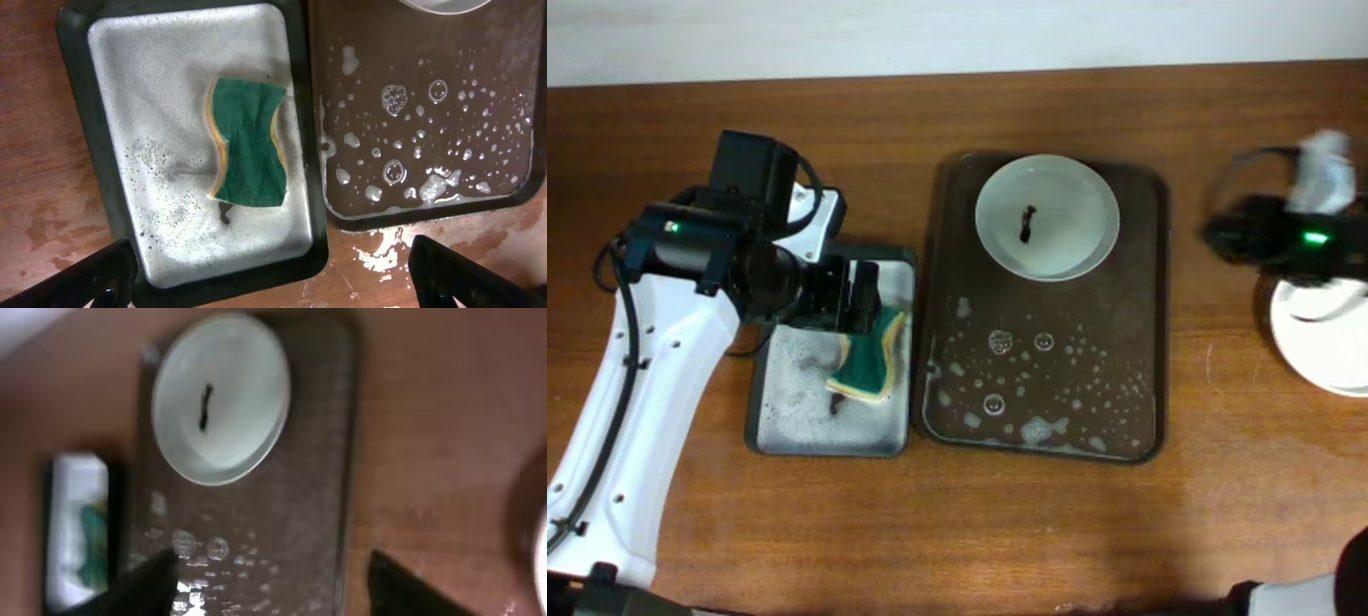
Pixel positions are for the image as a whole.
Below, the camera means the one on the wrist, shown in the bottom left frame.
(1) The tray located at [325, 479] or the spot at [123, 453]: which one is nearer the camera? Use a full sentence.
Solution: Between the tray located at [325, 479] and the spot at [123, 453], the one closer to the camera is the tray located at [325, 479].
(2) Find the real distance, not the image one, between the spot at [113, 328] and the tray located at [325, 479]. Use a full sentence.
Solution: The distance from the spot at [113, 328] to the tray located at [325, 479] is 40.6 centimetres.
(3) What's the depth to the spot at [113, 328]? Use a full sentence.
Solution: From the lens, the spot at [113, 328] is about 42.8 centimetres away.
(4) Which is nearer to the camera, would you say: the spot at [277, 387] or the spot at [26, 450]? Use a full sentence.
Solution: Of the two, the spot at [277, 387] and the spot at [26, 450], the one nearest the camera is the spot at [277, 387].
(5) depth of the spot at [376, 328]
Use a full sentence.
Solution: From where the picture was taken, the spot at [376, 328] is about 25.0 centimetres away.
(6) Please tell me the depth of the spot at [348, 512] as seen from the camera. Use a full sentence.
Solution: Relative to the camera, the spot at [348, 512] sits at a depth of 25.4 centimetres.
